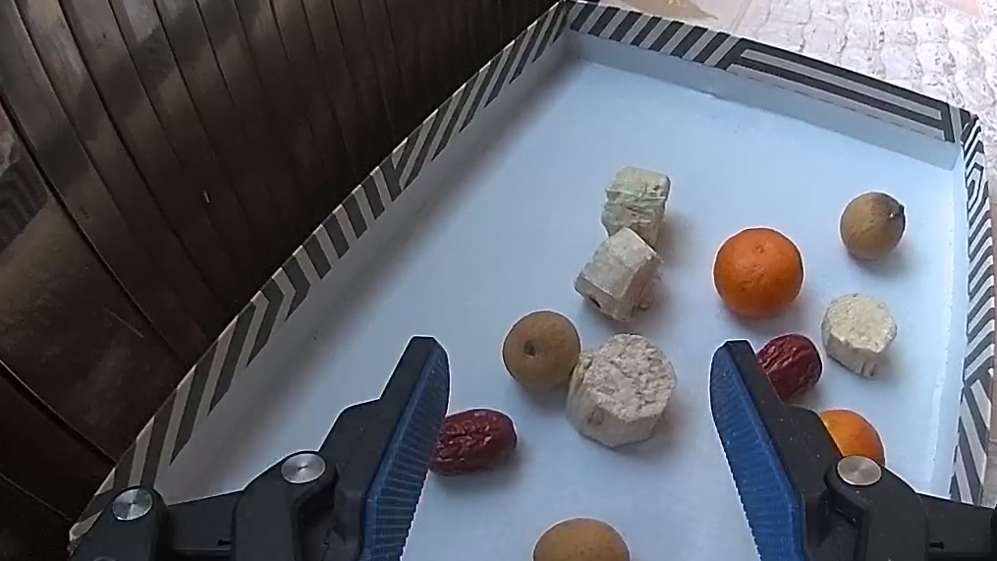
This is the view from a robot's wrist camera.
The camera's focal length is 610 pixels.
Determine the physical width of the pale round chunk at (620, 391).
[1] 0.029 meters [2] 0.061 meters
1
